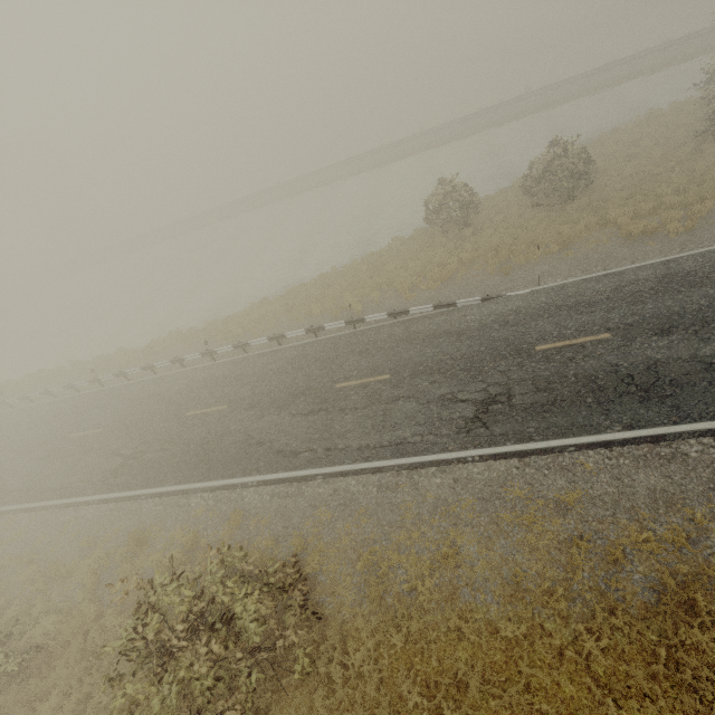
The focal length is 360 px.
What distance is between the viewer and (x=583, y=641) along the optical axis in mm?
7020

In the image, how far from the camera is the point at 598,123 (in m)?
26.5

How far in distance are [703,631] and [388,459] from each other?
24.0ft

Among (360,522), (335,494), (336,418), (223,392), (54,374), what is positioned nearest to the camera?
(360,522)

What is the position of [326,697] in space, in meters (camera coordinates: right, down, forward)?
(-0.67, 7.38, 7.76)

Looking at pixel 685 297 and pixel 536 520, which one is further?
pixel 685 297

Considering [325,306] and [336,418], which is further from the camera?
[325,306]

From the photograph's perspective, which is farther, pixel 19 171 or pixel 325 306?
pixel 19 171

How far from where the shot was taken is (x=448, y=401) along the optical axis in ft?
39.0

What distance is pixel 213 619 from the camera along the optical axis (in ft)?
23.0

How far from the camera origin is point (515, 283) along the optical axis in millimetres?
15656

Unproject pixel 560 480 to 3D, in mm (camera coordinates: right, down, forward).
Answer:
(5211, 3173, 9188)

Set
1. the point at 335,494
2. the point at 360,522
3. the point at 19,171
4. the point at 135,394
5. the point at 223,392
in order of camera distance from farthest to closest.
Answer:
the point at 19,171, the point at 135,394, the point at 223,392, the point at 335,494, the point at 360,522

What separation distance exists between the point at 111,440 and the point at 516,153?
108 ft

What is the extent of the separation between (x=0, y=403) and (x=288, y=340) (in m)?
20.4

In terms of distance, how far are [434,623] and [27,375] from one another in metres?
32.1

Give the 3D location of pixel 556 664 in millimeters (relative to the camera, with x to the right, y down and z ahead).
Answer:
(3822, 5877, 6852)

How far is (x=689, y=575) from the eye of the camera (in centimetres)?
685

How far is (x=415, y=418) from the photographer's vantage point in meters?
11.9

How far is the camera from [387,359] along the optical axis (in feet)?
47.3

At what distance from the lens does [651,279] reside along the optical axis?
1282 centimetres
